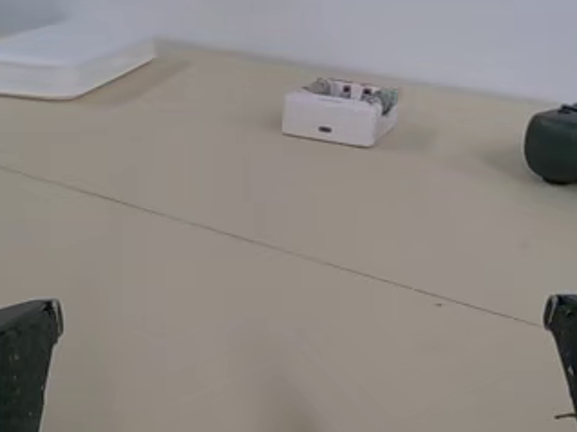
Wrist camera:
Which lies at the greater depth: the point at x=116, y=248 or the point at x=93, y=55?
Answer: The point at x=93, y=55.
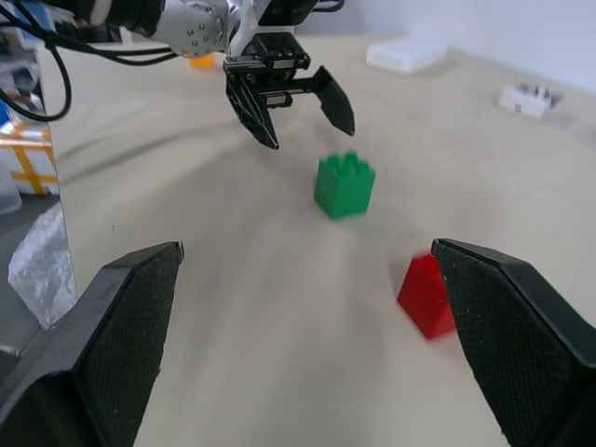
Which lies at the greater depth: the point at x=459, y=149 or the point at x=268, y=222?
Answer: The point at x=459, y=149.
